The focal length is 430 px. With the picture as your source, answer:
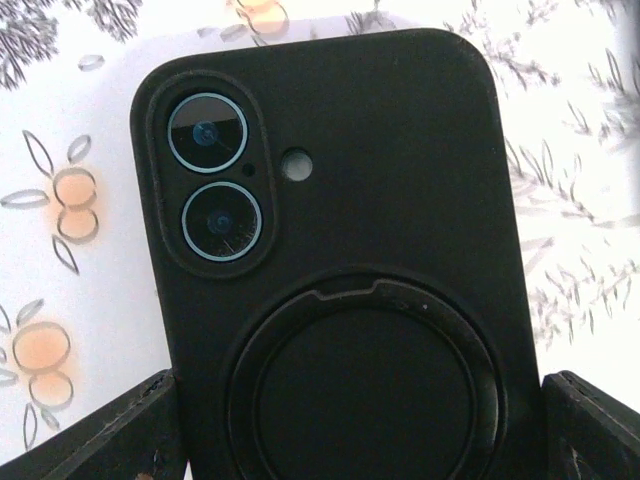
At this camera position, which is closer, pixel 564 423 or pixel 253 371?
pixel 564 423

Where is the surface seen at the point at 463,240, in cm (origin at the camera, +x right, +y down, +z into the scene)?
(2.9, 0.0, 8.4)

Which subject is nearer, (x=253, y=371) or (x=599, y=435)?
(x=599, y=435)

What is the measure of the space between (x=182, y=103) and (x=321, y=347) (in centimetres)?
5.5

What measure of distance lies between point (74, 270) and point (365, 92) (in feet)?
0.250

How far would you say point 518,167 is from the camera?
9.7cm

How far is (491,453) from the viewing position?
8.1cm

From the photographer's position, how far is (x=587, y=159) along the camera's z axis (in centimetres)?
9.6

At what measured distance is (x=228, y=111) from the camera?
0.283ft

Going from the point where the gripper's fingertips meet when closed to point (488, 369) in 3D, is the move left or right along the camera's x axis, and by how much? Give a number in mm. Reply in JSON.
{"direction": "right", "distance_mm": 22}

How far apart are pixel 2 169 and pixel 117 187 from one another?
0.026 m

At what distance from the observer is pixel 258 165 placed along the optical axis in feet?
0.282

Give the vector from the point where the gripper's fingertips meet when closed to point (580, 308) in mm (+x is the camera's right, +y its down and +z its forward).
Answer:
(51, -18, 2)

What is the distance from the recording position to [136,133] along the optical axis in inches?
3.48

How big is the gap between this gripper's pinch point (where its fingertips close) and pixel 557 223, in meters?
0.059

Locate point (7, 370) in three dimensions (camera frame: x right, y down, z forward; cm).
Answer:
(-7.1, 3.0, 10.5)

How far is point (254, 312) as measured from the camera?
86 mm

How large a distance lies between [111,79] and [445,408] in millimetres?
101

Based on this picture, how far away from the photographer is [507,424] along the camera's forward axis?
0.082 metres

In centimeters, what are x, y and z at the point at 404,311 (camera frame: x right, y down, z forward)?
(1.6, 1.4, 8.3)

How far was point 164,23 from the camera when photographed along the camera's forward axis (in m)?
0.101

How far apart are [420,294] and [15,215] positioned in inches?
3.62

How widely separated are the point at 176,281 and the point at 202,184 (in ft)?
0.064

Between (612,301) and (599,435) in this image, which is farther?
(612,301)
